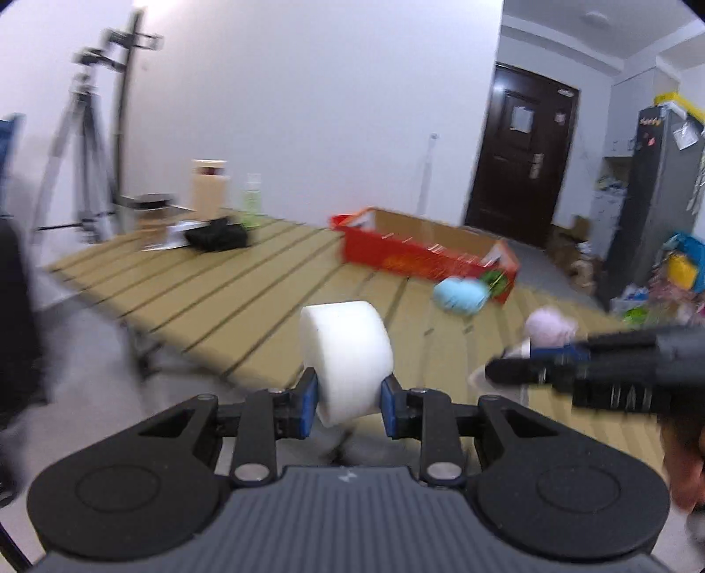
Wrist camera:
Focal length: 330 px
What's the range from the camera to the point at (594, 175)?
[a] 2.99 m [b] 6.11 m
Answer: a
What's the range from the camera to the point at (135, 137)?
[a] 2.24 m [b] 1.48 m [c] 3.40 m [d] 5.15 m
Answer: a
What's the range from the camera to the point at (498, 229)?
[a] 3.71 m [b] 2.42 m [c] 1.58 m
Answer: a
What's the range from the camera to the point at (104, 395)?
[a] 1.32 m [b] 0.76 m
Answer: b
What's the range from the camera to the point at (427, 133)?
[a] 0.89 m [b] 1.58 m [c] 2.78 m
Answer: b
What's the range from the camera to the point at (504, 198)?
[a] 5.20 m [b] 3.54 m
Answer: b
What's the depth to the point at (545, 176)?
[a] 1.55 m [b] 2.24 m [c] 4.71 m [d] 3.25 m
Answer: d
